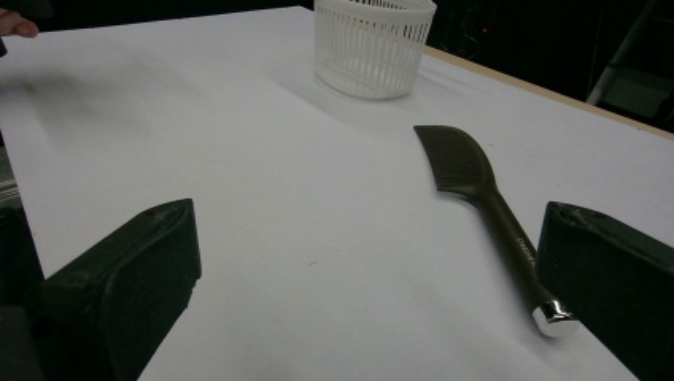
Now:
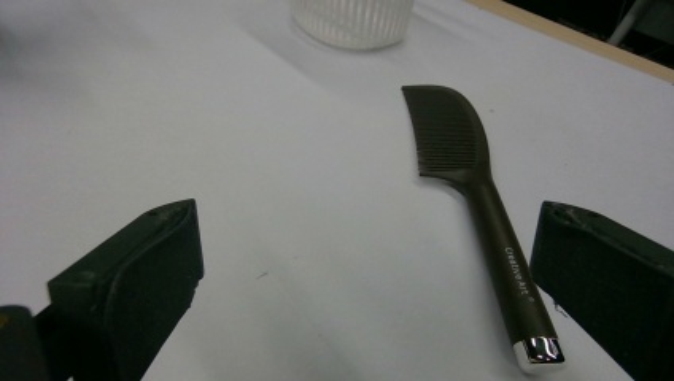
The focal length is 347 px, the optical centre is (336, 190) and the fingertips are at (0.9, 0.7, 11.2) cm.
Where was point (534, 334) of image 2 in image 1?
[549, 299]
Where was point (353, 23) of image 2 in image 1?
[369, 79]
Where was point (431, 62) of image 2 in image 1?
[436, 109]
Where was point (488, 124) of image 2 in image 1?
[490, 154]
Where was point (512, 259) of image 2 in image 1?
[524, 246]
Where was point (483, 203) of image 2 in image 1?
[494, 210]
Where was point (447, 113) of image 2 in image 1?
[455, 144]
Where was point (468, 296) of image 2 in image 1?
[487, 280]
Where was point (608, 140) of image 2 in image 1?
[591, 168]
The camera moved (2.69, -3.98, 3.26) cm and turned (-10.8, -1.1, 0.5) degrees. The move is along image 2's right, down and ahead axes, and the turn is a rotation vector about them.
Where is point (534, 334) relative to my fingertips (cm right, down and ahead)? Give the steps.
Same point in image 1: (549, 299)
Lens distortion: small
Without the rotation = (549, 299) rotated by (10.8, 1.1, -0.5) degrees = (550, 229)
Parallax in y = 229 - 334 = -105 px
Pixels from centre = 229 - 190 = 39 px
Depth = (focal length · move down - pixels from centre · move ahead) / parallax = (347 · (-3.98) - 39 · 3.26) / (-105) = (-1381.06 - 127.14) / (-105) = -1508.2 / (-105) = 14.4 cm
Right of the camera = (x - centre x) · depth / focal length = (534 - 336) · 14.4 / 347 = 8.2 cm
Down from the camera = (y - centre y) · depth / focal length = (334 - 190) · 14.4 / 347 = 6.0 cm
From the fingertips = (right, down, depth) - fingertips = (8.2, 6.0, 14.4) - (0.9, 0.7, 11.2) = (7.3, 5.3, 3.2) cm
Between the fingers? no
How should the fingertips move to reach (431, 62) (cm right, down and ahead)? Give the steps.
Same point in image 1: (436, 109)
Lens distortion: small
Without the rotation = (436, 109) rotated by (10.8, 1.1, -0.5) degrees = (449, 34)
Parallax in y = 34 - 62 = -28 px
Pixels from centre = 34 - 190 = -156 px
Depth = (focal length · move down - pixels from centre · move ahead) / parallax = (347 · (-3.98) - (-156) · 3.26) / (-28) = (-1381.06 - (-508.56)) / (-28) = -872.5 / (-28) = 31.2 cm
Right of the camera = (x - centre x) · depth / focal length = (431 - 336) · 31.2 / 347 = 8.5 cm
Down from the camera = (y - centre y) · depth / focal length = (62 - 190) · 31.2 / 347 = -11.5 cm
From the fingertips = (right, down, depth) - fingertips = (8.5, -11.5, 31.2) - (0.9, 0.7, 11.2) = (7.6, -12.2, 20.0) cm
Between the fingers? no
